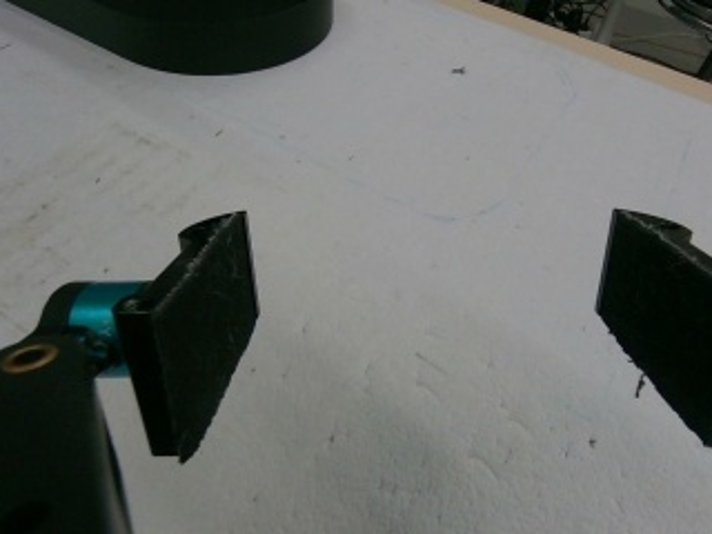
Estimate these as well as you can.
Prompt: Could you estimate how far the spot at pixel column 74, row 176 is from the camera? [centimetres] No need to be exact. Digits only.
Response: 23

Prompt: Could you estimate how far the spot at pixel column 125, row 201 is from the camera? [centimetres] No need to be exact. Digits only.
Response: 22

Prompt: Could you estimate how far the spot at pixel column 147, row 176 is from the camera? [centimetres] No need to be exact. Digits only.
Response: 23

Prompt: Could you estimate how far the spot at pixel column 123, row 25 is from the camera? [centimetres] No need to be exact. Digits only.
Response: 27

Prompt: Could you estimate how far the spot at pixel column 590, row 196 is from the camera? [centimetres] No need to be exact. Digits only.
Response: 23

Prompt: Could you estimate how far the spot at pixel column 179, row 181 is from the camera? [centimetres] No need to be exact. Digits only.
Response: 23

